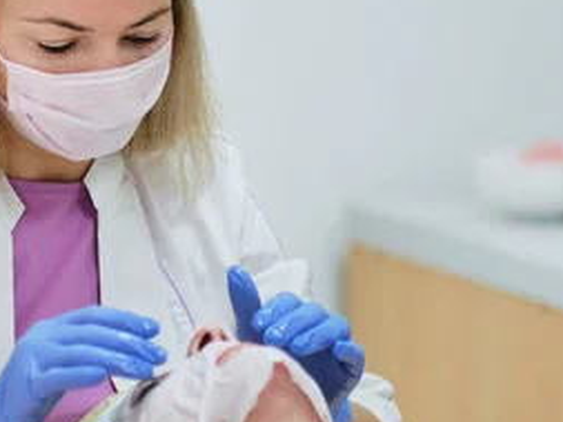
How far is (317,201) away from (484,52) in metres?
0.34

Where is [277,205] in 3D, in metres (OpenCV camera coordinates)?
(-0.01, -0.01, 2.89)

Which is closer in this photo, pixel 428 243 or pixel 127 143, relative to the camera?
pixel 127 143

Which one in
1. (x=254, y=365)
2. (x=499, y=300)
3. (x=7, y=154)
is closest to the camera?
(x=254, y=365)

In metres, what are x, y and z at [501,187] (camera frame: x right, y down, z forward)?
(0.31, -0.03, 2.74)

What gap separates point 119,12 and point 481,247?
1.00 metres

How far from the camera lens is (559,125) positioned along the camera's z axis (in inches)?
119

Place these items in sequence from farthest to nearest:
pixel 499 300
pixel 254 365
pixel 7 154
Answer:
pixel 499 300 → pixel 7 154 → pixel 254 365

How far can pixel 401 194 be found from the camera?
297 centimetres

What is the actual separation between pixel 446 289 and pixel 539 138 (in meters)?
0.43

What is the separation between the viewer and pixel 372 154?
9.61 feet

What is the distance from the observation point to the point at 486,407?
261 centimetres

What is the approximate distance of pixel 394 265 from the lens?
2805 millimetres

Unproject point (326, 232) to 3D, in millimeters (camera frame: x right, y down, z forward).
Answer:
(67, 32, 2924)

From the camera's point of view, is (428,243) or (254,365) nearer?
(254,365)

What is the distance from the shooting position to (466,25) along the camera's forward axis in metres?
2.94

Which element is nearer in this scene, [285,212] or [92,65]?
[92,65]

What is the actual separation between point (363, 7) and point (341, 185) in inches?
10.6

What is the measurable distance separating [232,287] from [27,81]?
262mm

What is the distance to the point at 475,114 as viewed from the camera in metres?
2.98

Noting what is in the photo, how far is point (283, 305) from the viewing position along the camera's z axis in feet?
5.50

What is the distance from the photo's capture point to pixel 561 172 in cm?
271

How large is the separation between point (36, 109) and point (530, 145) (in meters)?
1.37
